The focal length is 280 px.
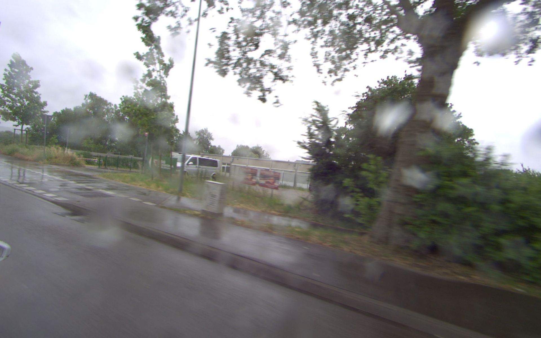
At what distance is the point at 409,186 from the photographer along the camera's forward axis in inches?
229

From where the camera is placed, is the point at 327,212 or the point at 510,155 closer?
the point at 510,155

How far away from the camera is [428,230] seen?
5.40 meters

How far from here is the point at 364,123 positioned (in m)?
10.9

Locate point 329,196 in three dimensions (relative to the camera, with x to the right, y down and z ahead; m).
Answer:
(2.50, 0.83, 12.04)

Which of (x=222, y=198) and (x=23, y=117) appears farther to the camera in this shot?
(x=23, y=117)

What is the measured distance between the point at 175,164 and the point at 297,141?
27.6 ft

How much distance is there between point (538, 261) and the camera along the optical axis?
16.1ft

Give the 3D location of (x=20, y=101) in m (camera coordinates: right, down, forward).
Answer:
(-21.52, -6.17, 23.79)

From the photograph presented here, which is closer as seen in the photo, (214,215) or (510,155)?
(510,155)

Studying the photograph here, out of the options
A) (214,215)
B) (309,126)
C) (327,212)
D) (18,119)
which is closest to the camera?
(214,215)

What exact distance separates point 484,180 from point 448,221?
104 centimetres

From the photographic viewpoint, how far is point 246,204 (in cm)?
1179

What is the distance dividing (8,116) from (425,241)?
32.8 meters

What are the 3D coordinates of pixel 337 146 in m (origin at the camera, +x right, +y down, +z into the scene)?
(2.79, -1.23, 11.88)

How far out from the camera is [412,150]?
5.88m

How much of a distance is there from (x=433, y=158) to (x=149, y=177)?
16.4 meters

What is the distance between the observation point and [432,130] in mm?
5752

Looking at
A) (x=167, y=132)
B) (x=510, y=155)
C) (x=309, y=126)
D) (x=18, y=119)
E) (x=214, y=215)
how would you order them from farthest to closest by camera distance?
1. (x=18, y=119)
2. (x=167, y=132)
3. (x=309, y=126)
4. (x=214, y=215)
5. (x=510, y=155)

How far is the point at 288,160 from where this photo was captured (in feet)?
186

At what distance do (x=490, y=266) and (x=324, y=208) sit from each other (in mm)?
6957

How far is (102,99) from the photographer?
6917cm

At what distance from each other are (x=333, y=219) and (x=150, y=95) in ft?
35.2
